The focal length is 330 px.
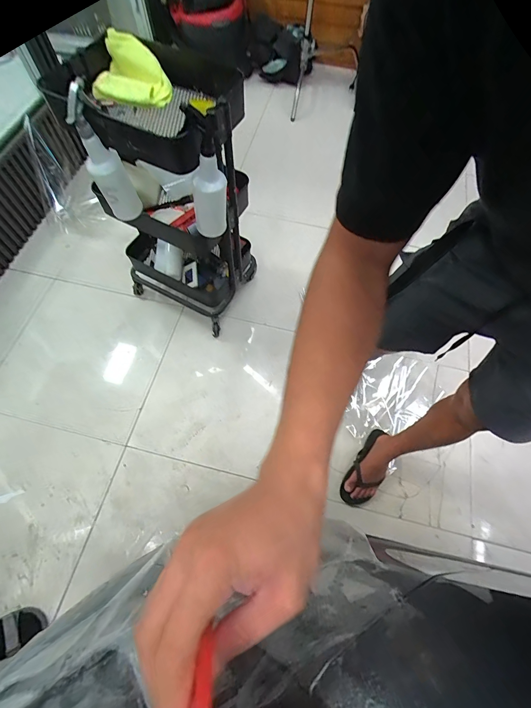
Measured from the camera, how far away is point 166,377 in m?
1.271

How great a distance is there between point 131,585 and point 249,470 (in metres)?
0.827

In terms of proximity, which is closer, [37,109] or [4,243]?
[37,109]

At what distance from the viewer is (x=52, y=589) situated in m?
0.993

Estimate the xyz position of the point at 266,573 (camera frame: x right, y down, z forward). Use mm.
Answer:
(1, 126, 190)

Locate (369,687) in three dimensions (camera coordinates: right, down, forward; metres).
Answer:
(0.065, 0.211, 0.210)

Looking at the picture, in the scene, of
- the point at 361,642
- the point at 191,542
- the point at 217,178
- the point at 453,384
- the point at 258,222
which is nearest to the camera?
the point at 191,542

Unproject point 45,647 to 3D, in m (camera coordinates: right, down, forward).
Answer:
(-0.234, 0.312, 0.352)

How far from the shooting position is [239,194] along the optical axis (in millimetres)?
1002

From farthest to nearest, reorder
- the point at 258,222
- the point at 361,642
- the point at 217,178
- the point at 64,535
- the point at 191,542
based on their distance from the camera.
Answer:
1. the point at 258,222
2. the point at 64,535
3. the point at 217,178
4. the point at 361,642
5. the point at 191,542

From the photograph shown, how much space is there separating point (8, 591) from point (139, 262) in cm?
114.2

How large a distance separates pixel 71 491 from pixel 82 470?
0.069 m

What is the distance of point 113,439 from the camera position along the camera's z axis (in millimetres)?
1168

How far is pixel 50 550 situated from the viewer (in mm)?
1035

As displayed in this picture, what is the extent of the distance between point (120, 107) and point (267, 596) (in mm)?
1019

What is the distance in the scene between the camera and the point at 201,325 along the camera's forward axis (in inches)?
54.49

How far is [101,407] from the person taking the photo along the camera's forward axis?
1240 millimetres

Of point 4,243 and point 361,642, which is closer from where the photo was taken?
point 361,642

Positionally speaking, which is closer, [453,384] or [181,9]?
[453,384]

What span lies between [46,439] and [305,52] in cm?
223.0

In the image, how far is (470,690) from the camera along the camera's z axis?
20.5cm

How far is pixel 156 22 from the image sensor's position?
4.889ft

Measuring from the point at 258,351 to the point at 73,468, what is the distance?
2.549 feet
